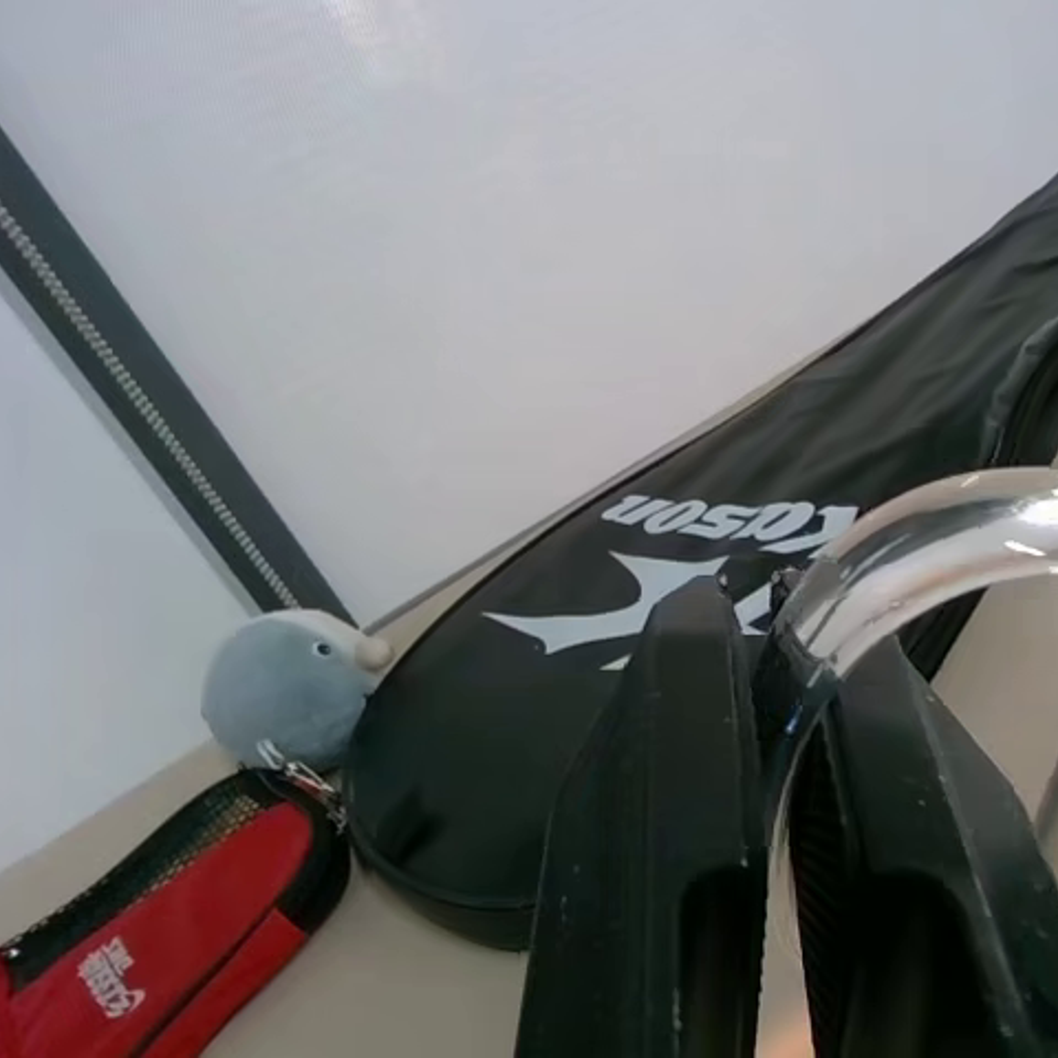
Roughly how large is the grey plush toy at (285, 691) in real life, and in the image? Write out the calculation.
Physical span: about 6.7 cm
Edges: (249, 763), (325, 613)
Span in pixels = sqrt((325 - 249)^2 + (763 - 613)^2) = 168 px
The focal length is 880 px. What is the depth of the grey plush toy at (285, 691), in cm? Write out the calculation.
Depth = focal length * physical span / span in pixels = 880 * 6.7 / 168 = 35.1 cm
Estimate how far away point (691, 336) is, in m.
0.726
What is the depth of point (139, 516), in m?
0.600
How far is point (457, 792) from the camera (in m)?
0.290
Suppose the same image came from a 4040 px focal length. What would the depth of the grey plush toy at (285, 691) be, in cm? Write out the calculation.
Depth = focal length * physical span / span in pixels = 4040 * 6.7 / 168 = 161.1 cm
